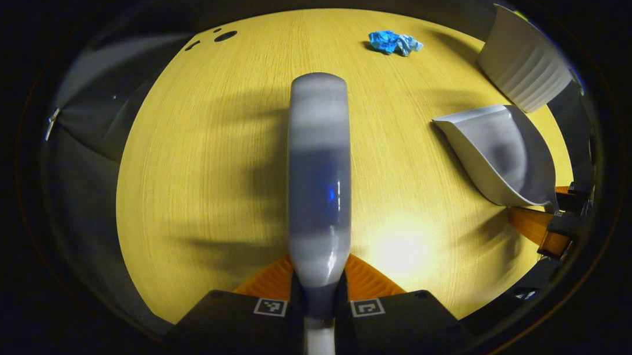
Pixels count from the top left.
Checking: how far is the spot at x=170, y=178 from my camera right now? Use centimetres. Use a full sentence.
Answer: The range from the camera to the spot at x=170, y=178 is 16.3 cm.
Can you estimate how far the spot at x=443, y=237 is from the spot at x=311, y=195? Use centimetres. Reply in plain English.
Answer: Straight-line distance, the spot at x=311, y=195 to the spot at x=443, y=237: 14.7 cm.
How far is the spot at x=283, y=134 to the spot at x=472, y=235? Use centimetres. Use a full sentence.
Answer: The Euclidean distance from the spot at x=283, y=134 to the spot at x=472, y=235 measures 23.9 cm.
How far away does the spot at x=443, y=237 sit from the point where this was shot? Use centimetres. Use a full sentence.
Answer: The distance from the camera to the spot at x=443, y=237 comes out to 14.5 cm.
What is the distance between the camera and the spot at x=440, y=99? Use centimetres. Use a full sentence.
Answer: The spot at x=440, y=99 has a depth from the camera of 18.4 cm.
Which has the lower depth value, the spot at x=311, y=195 or the spot at x=283, y=134? Use a full sentence.
Answer: When the spot at x=311, y=195 and the spot at x=283, y=134 are compared by distance to the camera, the closer is the spot at x=311, y=195.
Tell me how far it is between the spot at x=170, y=178 and the spot at x=440, y=99. Use centimetres. Use a full sentence.
Answer: The straight-line distance between the spot at x=170, y=178 and the spot at x=440, y=99 is 34.8 cm.
does the camera sit more than 9 cm from the spot at x=403, y=203
Answer: yes
